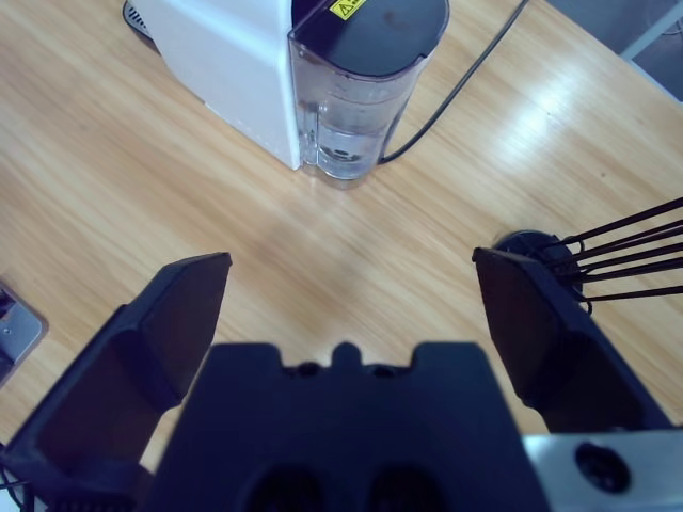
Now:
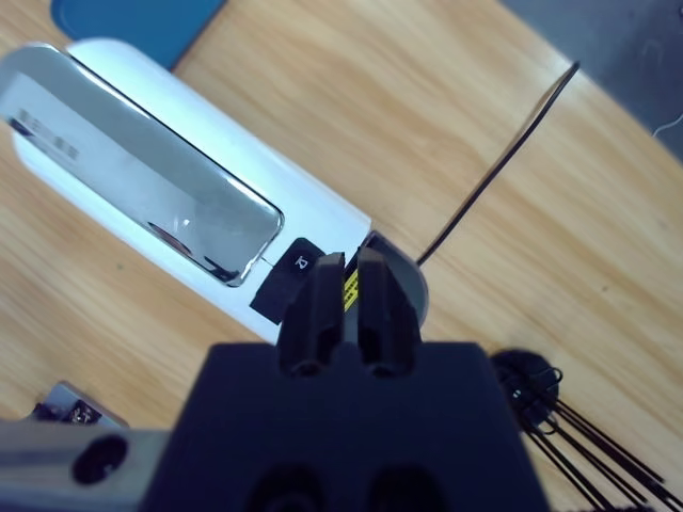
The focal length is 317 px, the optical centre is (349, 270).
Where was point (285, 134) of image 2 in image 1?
hidden
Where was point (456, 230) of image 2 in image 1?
[451, 110]
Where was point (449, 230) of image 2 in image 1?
[445, 109]
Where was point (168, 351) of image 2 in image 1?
[121, 225]
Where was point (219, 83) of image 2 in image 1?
out of view
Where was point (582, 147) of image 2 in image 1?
[554, 50]
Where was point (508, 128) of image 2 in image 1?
[487, 30]
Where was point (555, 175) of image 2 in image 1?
[536, 70]
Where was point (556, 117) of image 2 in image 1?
[527, 26]
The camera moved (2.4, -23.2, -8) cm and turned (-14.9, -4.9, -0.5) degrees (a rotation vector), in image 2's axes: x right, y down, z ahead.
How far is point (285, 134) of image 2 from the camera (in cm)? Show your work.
Match in image 1: hidden, so can't triangulate
Estimated depth ≈ 37.1 cm
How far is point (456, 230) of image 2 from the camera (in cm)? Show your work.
Match in image 1: (451, 110)
Lens distortion: small
Corrected for the turn = (451, 110) rotated by (14.9, 4.9, 0.5) degrees = (508, -20)
Disparity in y = -20 − 230 = -250 px
Pixels from centre = -20 − 270 = -290 px
Depth = (focal length × move down − pixels from centre × move ahead) ÷ disparity = (317 × (-23.2) − (-290) × (-8)) ÷ (-250) = (-7354.4 − 2320) ÷ (-250) = -9674.4 ÷ (-250) = 38.7 cm
